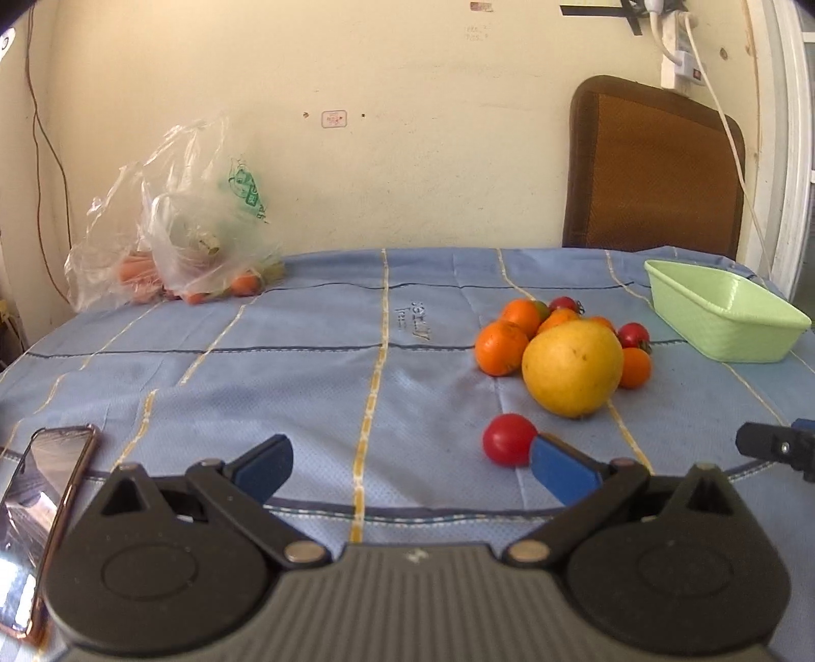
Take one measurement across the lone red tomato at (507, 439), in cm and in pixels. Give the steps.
Actual size: about 2.8 cm
Opposite edges: (499, 466), (516, 414)
Size in the image = sqrt((516 - 499)^2 + (466 - 414)^2) = 55 px
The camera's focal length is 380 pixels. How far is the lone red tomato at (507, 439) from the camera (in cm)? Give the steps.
Distance from the camera = focal length * actual size / size in the image = 380 * 2.8 / 55 = 19.3 cm
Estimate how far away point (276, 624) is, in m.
0.041
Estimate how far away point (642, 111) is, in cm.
38.7
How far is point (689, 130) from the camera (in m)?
0.394
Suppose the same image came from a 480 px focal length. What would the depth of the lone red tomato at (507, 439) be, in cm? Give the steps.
Distance from the camera = focal length * actual size / size in the image = 480 * 2.8 / 55 = 24.4 cm
